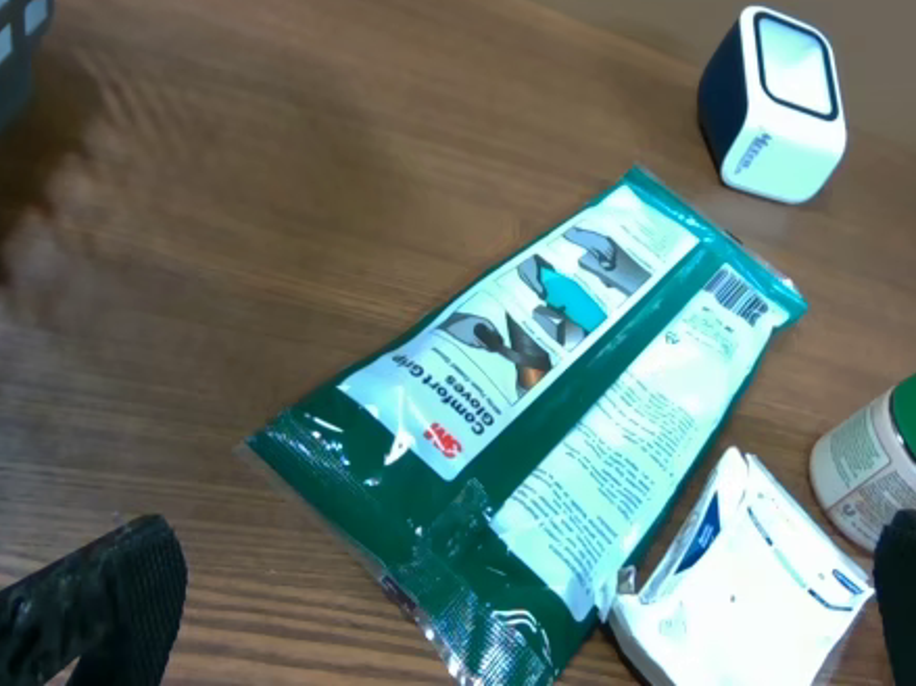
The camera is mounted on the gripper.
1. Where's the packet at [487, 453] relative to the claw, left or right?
left
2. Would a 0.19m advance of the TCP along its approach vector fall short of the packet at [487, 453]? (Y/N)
N
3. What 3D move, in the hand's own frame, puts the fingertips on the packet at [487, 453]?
left 0.018m; down 0.098m; forward 0.148m
